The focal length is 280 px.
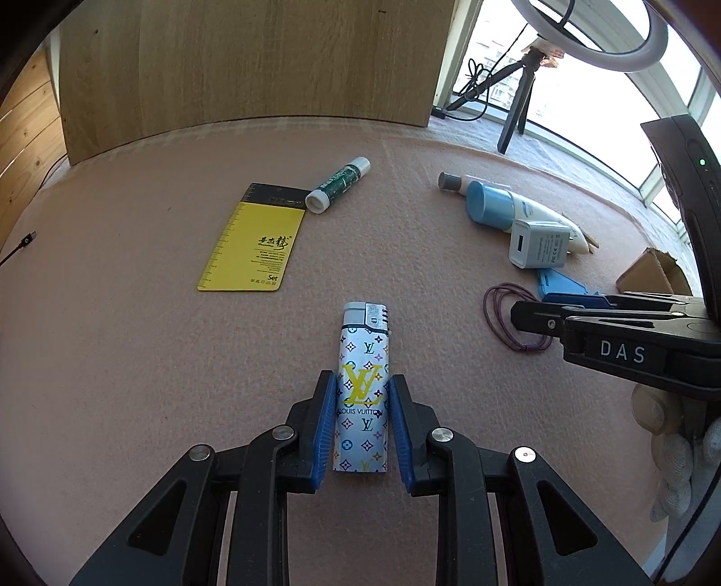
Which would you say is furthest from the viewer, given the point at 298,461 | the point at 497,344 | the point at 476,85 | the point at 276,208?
the point at 476,85

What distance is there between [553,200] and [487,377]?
278 mm

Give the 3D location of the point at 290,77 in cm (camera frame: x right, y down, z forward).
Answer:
(-8.3, -26.5, 23.0)

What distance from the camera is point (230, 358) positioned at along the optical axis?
126mm

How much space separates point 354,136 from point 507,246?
19.0 centimetres

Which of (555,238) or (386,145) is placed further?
(386,145)

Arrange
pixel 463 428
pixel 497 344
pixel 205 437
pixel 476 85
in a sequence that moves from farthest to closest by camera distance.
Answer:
pixel 476 85, pixel 497 344, pixel 463 428, pixel 205 437

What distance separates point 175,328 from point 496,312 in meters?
0.193

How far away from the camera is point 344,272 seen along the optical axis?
0.162m

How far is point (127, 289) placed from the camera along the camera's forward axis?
0.132 meters

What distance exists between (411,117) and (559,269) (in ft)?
0.835

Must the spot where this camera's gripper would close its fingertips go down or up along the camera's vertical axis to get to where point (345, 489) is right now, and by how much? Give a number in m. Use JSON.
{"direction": "down", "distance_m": 0.046}

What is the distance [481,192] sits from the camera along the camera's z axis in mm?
189

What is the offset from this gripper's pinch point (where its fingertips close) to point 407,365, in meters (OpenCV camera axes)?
(0.023, -0.005, 0.008)

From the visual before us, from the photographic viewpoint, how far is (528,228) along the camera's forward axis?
167 mm

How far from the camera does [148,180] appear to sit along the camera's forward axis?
18.7 cm

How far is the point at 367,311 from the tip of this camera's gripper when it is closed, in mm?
33

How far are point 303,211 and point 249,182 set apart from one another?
60 millimetres

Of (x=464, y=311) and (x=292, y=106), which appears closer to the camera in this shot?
(x=464, y=311)

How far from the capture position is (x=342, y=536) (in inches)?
3.62

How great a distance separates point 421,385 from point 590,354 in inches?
3.34

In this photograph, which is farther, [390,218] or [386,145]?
[386,145]

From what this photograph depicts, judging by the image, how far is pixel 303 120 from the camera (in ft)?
0.876

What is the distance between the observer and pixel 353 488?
0.343ft

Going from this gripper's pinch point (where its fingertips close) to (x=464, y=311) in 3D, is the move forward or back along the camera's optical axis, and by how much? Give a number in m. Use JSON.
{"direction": "forward", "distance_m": 0.031}

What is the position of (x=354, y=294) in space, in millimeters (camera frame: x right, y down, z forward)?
(-4, -7, 155)

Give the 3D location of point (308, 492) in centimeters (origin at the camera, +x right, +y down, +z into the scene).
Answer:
(-1.6, 5.4, 6.7)
